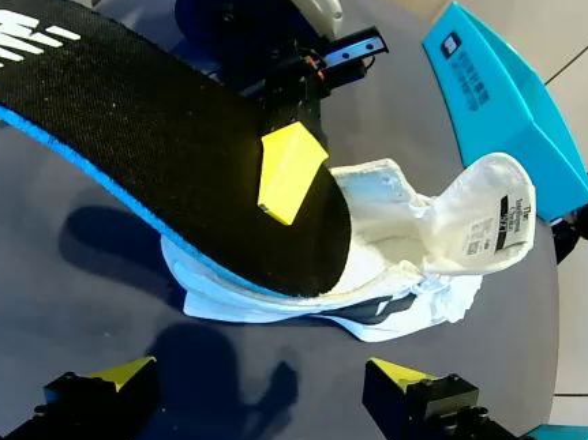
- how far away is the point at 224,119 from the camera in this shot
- In camera coordinates, the point at 224,119 has a depth of 10.6 centimeters.
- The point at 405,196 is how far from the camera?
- From the viewpoint of this photo, the point at 405,196 is 17.2 centimeters away.
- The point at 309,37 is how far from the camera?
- The camera is separated from the point at 309,37 by 14.5 centimeters.
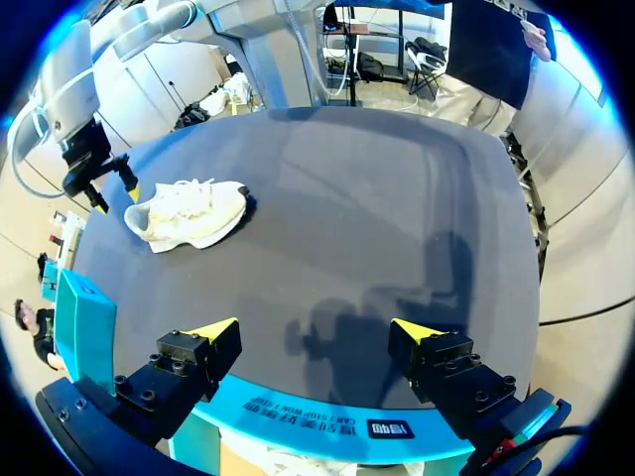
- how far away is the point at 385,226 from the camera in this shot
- In camera coordinates, the point at 385,226 has a depth of 33.7 centimeters.
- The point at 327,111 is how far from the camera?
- From the viewpoint of this photo, the point at 327,111 is 47.0 centimeters away.
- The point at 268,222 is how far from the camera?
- The camera is separated from the point at 268,222 by 37.2 centimeters.
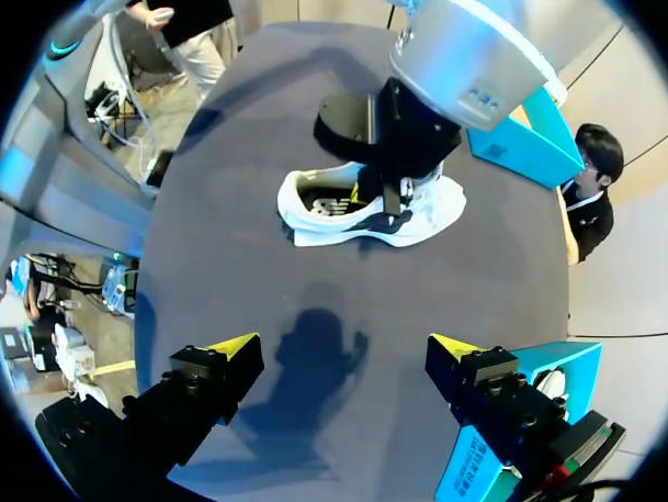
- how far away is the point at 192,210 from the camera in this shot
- In camera coordinates, the point at 192,210 has a depth of 35.9 centimeters.
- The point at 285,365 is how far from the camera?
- From the viewpoint of this photo, the point at 285,365 is 31.3 centimeters away.
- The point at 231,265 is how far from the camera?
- The camera is separated from the point at 231,265 by 34.2 centimeters.
